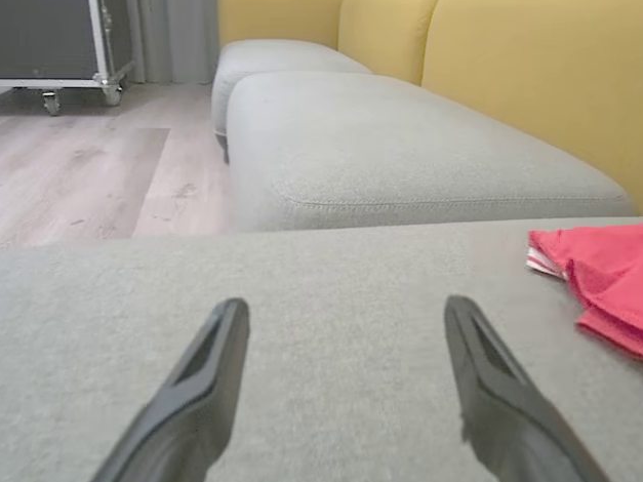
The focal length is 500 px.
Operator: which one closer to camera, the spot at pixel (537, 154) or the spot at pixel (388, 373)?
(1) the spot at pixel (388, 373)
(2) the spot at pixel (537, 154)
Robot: 1
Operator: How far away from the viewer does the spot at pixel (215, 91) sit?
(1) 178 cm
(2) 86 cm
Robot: 1
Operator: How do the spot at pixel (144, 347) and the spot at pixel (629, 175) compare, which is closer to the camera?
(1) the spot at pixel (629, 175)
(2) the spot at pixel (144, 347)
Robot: 2
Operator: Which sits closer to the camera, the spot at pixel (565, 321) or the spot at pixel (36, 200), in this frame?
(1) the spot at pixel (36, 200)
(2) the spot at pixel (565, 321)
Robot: 2
